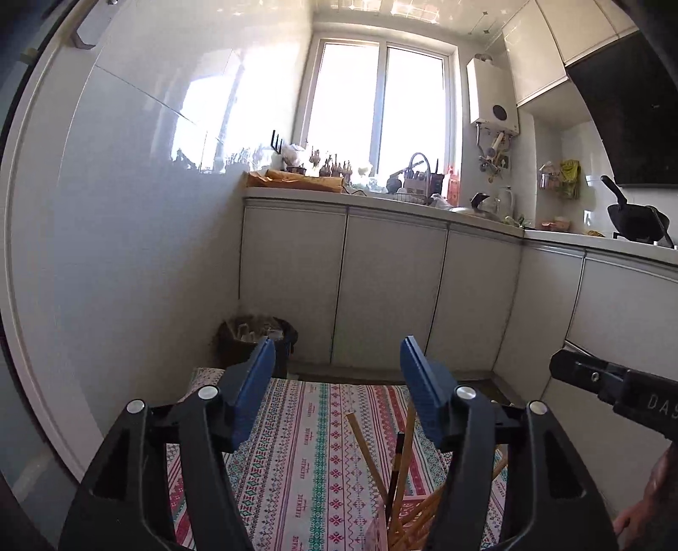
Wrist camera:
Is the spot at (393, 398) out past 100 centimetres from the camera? nope
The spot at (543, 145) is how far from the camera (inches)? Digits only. 41.5
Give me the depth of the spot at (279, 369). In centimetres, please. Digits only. 83.4
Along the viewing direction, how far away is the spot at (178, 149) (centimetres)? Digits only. 44.1
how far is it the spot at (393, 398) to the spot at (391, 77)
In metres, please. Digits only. 1.903
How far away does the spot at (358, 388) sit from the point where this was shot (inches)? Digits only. 21.0
